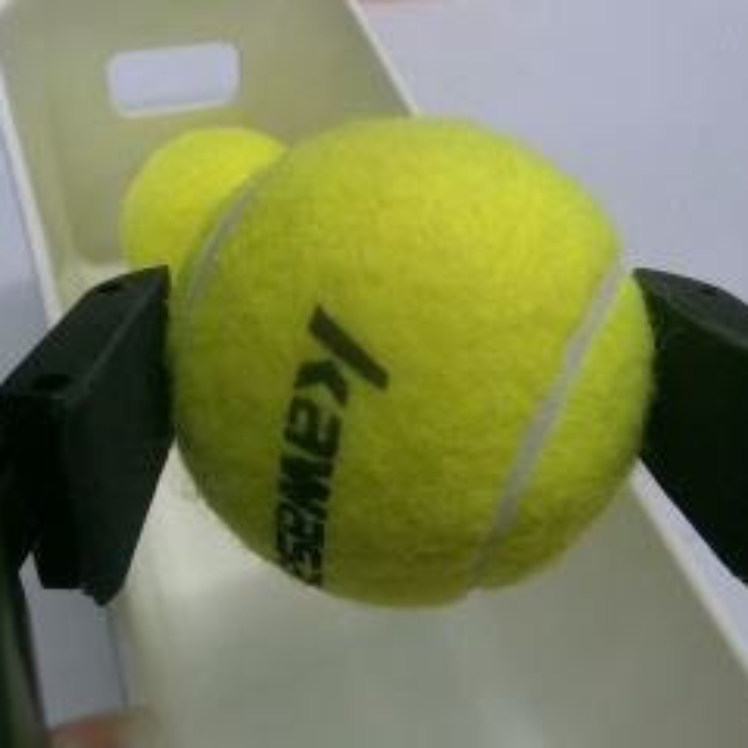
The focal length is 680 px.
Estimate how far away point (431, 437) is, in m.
0.078
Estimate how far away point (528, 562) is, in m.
0.088
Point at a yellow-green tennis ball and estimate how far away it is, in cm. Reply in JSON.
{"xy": [412, 341], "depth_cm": 7.6}
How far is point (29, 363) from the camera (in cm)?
7.9
